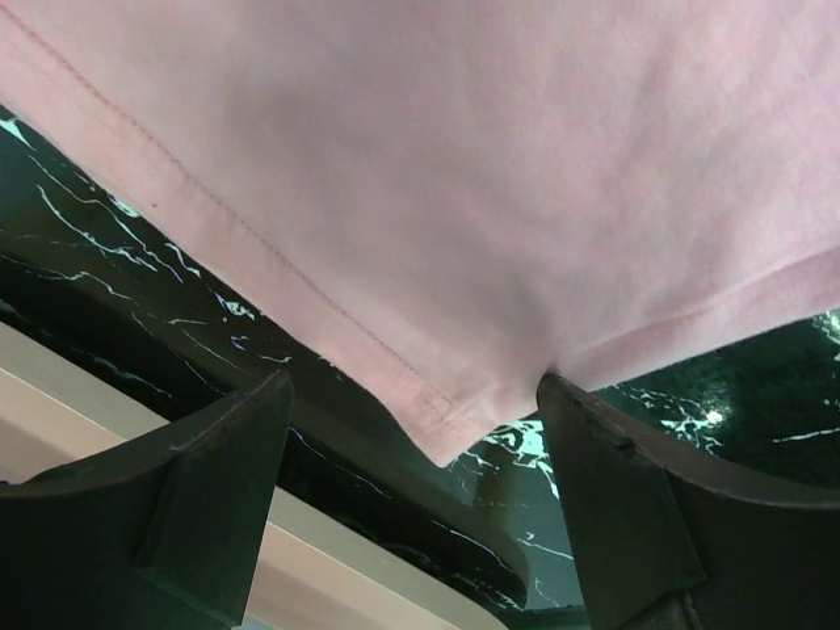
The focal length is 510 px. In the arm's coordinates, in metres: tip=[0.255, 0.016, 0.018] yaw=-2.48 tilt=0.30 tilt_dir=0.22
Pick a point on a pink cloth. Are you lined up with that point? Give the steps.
Pink cloth: at (479, 196)
Going straight down, the gripper lands at: (425, 359)
Gap right in the picture ≈ 0.012 m
Gap up in the picture ≈ 0.058 m
Picture right, in the arm's axes = (cos(yaw), sin(yaw)) = (cos(-2.48), sin(-2.48)) = (-0.789, -0.614)
Picture up, in the arm's axes = (-sin(yaw), cos(yaw)) = (0.614, -0.789)
Move = gap right · picture right + gap up · picture up = 0.012 · (-0.789, -0.614) + 0.058 · (0.614, -0.789) = (0.026, -0.053) m
New position = tip + move = (0.255, 0.016) + (0.026, -0.053) = (0.281, -0.037) m
Distance to move = √(0.026² + (-0.053)²) = 0.059 m
Lined up (within 0.02 m)? 0.059 ≥ 0.02, so no
